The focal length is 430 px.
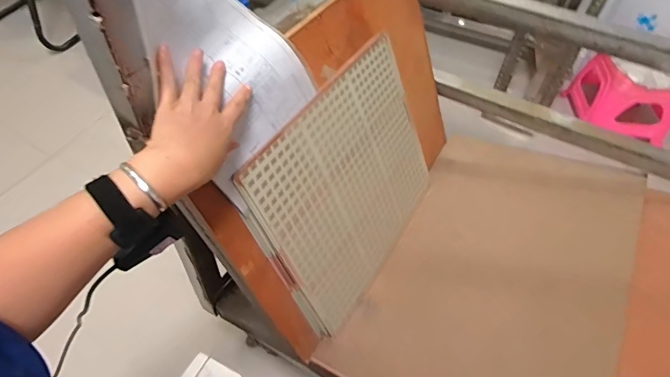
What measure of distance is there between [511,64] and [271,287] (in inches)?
44.95

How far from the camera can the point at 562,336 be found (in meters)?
0.63

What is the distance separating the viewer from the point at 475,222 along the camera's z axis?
0.84m

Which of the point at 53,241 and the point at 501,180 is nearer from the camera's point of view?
the point at 53,241

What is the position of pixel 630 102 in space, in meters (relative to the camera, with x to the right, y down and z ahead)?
(0.910, -0.266, 1.304)

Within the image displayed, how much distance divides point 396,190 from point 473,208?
0.17m

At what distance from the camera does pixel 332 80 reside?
0.66 m

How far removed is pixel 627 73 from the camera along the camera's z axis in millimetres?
1292

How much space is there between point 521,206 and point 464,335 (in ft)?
1.03

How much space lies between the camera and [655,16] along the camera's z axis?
135.3cm

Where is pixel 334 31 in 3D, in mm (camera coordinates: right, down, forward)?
(-1, -245, 668)

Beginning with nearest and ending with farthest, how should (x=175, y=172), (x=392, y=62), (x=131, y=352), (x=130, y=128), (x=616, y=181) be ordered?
(x=175, y=172), (x=130, y=128), (x=392, y=62), (x=616, y=181), (x=131, y=352)

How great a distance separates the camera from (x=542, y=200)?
2.811ft

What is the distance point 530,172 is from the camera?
927 millimetres

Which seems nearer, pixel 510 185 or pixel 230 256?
pixel 230 256

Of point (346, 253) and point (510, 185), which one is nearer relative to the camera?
point (346, 253)

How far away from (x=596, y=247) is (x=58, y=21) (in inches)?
73.46

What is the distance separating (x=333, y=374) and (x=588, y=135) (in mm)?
671

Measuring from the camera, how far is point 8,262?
0.33 meters

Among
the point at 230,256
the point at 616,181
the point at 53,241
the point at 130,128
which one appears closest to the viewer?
the point at 53,241

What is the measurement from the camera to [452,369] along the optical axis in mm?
651

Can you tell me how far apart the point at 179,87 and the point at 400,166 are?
1.570 ft

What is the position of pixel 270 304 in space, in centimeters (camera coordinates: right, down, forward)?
(-9.3, 16.7, 61.8)
